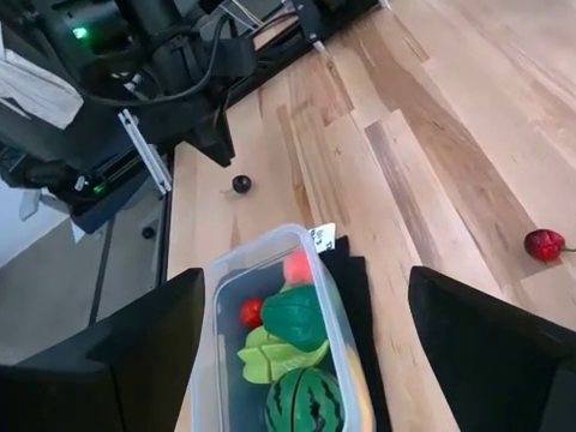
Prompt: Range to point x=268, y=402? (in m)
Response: 0.270 m

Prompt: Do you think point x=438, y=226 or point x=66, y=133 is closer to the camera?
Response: point x=438, y=226

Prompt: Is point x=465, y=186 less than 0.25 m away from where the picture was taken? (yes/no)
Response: no

